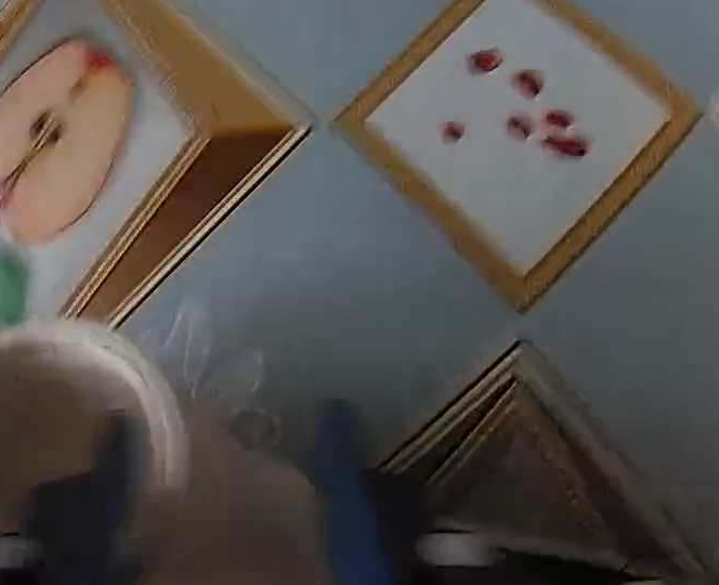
(1) What depth would a depth sensor at the camera report for the spot at (x=341, y=242) in mm? Use a full sentence.
Solution: The photo places the spot at (x=341, y=242) at a depth of 162 millimetres.
(2) What's the difference between how far the spot at (x=40, y=206) is and how far the spot at (x=711, y=10) is from the camera in mm? Use a full sentence.
Solution: Along the depth axis, the spot at (x=40, y=206) lies beyond the spot at (x=711, y=10) by 47 millimetres.
(3) Find out if the spot at (x=593, y=193) is farther than 280 millimetres from the camera
Solution: no
(4) Taking depth into account, what's the distance between the spot at (x=597, y=95) and the spot at (x=593, y=193) in mm? Use a full sentence.
Solution: Measured point to point, the spot at (x=597, y=95) and the spot at (x=593, y=193) are 25 millimetres apart.
(5) Find the depth of the spot at (x=646, y=167). Report lengths in mm. Use a full sentence.
Solution: The distance from the camera to the spot at (x=646, y=167) comes out to 145 millimetres.
